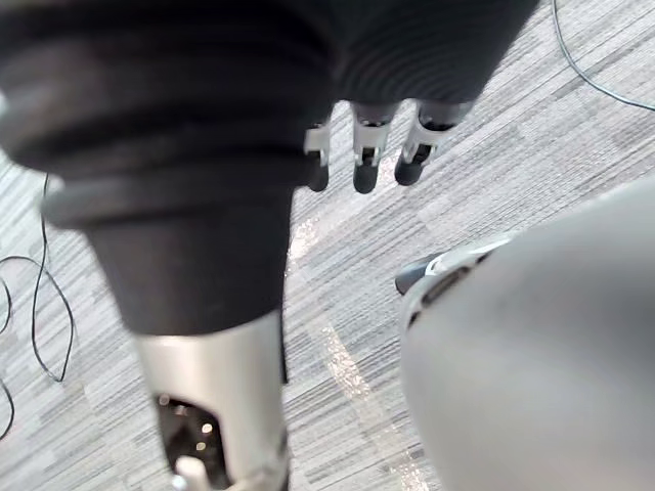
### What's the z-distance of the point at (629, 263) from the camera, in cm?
I'd estimate 10.5 cm.

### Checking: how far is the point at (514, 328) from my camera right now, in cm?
12.6 cm.

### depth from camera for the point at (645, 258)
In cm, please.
That's 10.3 cm.

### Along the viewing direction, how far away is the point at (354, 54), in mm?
About 57 mm.

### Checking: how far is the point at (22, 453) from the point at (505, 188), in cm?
That's roughly 147.5 cm.

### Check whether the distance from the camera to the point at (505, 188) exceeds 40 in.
no

